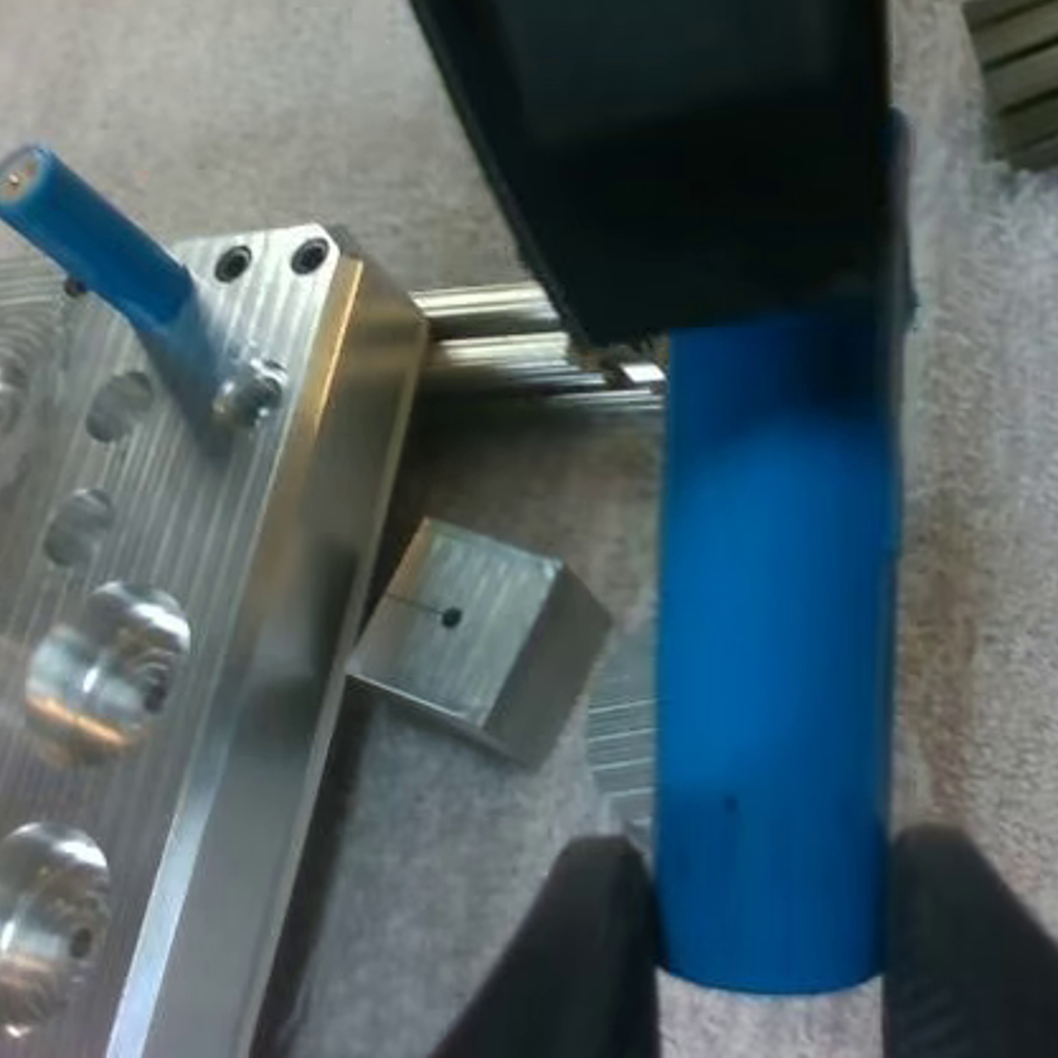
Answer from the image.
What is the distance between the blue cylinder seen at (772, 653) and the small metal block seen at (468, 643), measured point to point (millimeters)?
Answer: That's roughly 243 millimeters.
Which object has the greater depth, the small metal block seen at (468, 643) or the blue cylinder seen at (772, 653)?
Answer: It would be the small metal block.
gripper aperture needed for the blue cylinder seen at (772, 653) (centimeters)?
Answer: Close to 1.5 centimeters.
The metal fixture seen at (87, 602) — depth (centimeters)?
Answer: 33.5 centimeters.
